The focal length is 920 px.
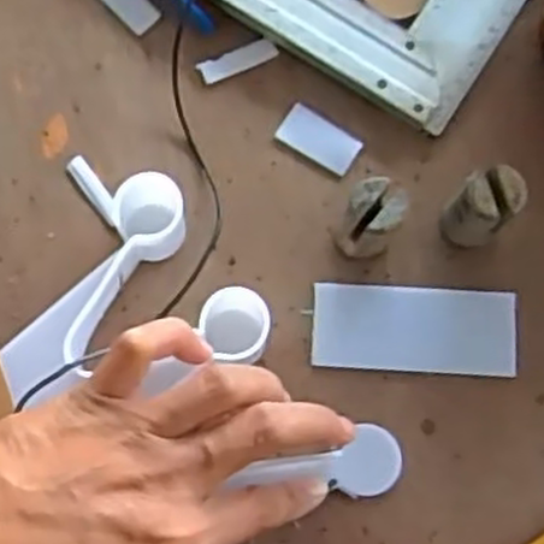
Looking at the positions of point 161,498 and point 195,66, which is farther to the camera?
point 195,66

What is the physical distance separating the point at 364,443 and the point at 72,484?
0.460 ft

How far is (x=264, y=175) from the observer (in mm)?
448

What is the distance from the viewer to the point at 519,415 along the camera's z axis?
1.407ft

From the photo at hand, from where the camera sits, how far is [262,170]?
0.45 metres

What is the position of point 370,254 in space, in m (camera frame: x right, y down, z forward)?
(0.045, -0.008, 0.437)

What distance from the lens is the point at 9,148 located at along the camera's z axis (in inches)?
17.42

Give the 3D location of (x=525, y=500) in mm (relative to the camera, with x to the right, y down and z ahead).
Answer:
(113, 103, 419)

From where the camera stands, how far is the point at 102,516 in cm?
33.2

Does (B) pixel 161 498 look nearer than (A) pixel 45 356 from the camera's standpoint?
Yes

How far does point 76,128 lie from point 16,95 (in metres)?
0.03

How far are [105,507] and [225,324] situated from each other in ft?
0.39

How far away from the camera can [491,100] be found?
453 millimetres

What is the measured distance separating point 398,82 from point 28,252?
194mm

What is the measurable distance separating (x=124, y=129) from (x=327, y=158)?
10.0 centimetres

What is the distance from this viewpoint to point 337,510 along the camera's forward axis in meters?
0.41

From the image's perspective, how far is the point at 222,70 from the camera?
457mm

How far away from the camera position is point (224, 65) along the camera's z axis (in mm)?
456

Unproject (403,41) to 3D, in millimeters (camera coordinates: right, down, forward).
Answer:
(62, -110, 451)

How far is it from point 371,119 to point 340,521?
191 millimetres
